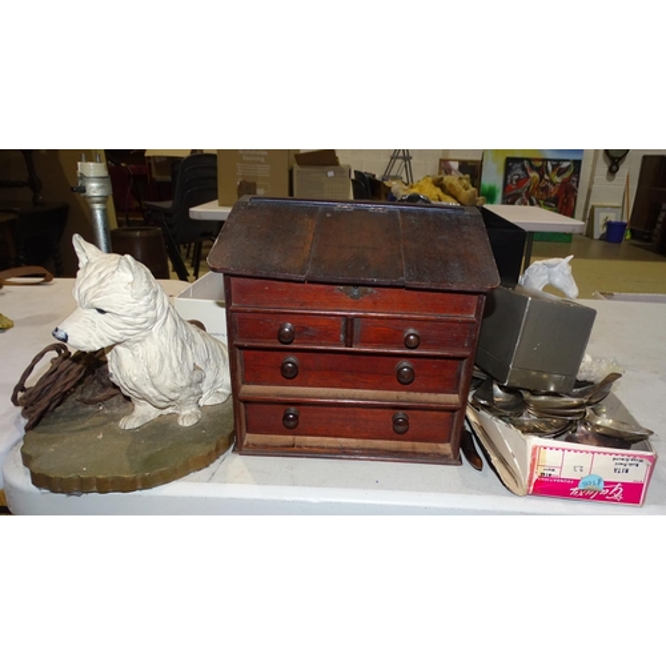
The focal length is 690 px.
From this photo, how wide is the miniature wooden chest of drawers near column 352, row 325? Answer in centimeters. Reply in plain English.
The miniature wooden chest of drawers near column 352, row 325 is roughly 39.0 centimeters across.

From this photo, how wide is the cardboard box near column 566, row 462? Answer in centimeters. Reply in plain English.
The cardboard box near column 566, row 462 is roughly 14.7 centimeters across.

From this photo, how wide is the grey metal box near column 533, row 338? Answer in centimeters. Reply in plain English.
The grey metal box near column 533, row 338 is roughly 13.5 centimeters across.

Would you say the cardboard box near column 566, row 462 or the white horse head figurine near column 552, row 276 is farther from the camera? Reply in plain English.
Comparing the white horse head figurine near column 552, row 276 and the cardboard box near column 566, row 462, the more distant object is the white horse head figurine.

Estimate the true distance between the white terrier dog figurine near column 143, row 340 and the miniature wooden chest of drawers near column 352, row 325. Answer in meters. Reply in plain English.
The Euclidean distance from the white terrier dog figurine near column 143, row 340 to the miniature wooden chest of drawers near column 352, row 325 measures 0.271 meters.

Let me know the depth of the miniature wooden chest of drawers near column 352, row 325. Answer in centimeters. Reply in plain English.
The camera sees the miniature wooden chest of drawers near column 352, row 325 at a depth of 88.6 centimeters.

